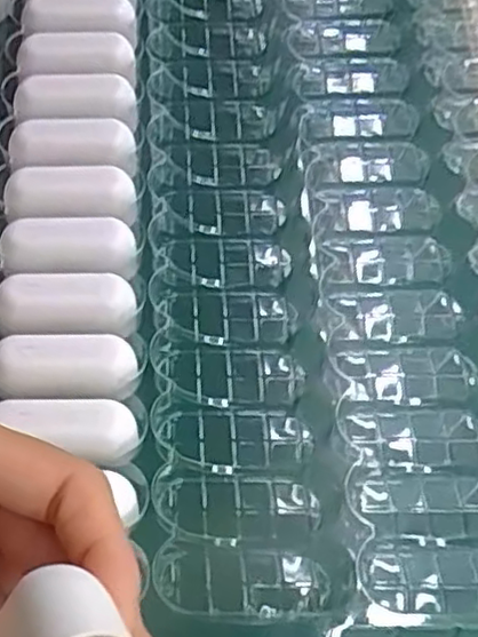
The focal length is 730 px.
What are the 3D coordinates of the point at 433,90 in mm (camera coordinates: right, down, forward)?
(101, -120, 438)

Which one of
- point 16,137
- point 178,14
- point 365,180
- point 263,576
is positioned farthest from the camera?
point 178,14

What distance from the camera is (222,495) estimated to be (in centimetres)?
30.5

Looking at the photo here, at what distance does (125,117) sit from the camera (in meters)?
0.380

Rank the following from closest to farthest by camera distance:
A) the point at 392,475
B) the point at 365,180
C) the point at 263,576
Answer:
the point at 263,576 → the point at 392,475 → the point at 365,180

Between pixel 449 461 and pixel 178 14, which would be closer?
pixel 449 461

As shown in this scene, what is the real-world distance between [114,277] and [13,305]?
4.7 centimetres

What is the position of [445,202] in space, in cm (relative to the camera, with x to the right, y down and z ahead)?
(9.9, -5.4, 39.7)

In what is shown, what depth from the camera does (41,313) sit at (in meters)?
0.313

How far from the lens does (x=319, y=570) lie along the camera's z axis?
0.968ft

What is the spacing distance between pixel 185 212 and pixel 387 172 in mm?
108

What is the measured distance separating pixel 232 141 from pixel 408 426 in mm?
180

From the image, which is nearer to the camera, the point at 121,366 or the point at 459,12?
the point at 121,366

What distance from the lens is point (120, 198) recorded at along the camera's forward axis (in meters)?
0.350

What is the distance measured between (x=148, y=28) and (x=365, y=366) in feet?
0.735

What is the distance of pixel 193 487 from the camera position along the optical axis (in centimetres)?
30.3

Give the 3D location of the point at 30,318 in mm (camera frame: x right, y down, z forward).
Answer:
(-92, 0, 312)

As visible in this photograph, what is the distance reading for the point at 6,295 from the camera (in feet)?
1.022

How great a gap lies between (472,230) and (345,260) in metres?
0.063

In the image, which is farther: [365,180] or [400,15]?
[400,15]

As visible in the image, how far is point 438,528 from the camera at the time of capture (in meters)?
0.307

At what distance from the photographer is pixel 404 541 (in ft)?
0.994

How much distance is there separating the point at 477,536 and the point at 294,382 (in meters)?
0.098
